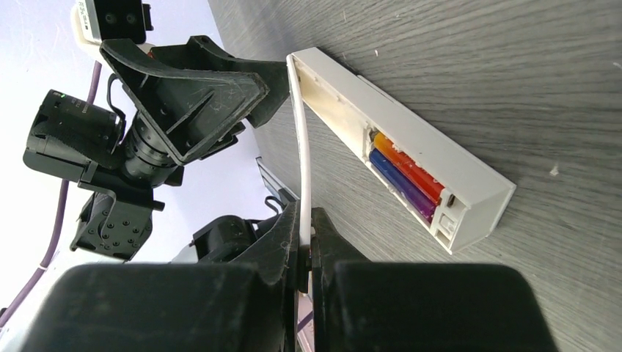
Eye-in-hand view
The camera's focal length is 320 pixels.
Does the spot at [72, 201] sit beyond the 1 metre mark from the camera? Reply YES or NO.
NO
